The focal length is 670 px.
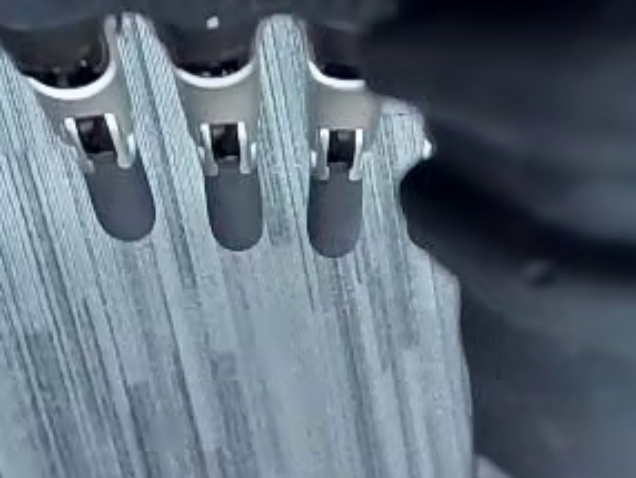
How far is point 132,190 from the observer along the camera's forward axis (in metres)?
0.17

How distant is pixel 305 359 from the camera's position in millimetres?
778

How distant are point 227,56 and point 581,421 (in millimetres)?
115

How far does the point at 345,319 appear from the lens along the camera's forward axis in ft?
2.69

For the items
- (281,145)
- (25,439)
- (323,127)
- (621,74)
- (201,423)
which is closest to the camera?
(621,74)

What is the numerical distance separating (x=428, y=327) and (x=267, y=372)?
26.0 centimetres

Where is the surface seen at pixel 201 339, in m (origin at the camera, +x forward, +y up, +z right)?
(0.701, -0.104, -0.123)

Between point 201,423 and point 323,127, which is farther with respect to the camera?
point 201,423

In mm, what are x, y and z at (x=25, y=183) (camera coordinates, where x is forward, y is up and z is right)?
(614, 47, -259)

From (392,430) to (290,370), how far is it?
7.23 inches

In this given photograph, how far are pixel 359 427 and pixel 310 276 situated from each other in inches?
7.89

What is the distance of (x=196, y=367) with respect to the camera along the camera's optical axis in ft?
2.27

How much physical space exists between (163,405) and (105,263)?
0.15m

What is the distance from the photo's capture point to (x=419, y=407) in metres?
0.88

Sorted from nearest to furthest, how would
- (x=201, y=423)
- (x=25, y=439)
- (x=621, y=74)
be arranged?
(x=621, y=74), (x=25, y=439), (x=201, y=423)

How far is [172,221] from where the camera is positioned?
696mm

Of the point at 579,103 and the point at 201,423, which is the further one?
the point at 201,423

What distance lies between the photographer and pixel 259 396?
28.93 inches

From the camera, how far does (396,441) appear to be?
851 mm

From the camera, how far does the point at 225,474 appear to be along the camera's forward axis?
699mm

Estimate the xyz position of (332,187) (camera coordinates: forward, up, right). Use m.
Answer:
(0.170, 0.012, 0.003)

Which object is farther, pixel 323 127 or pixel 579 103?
pixel 323 127

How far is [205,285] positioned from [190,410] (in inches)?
5.20
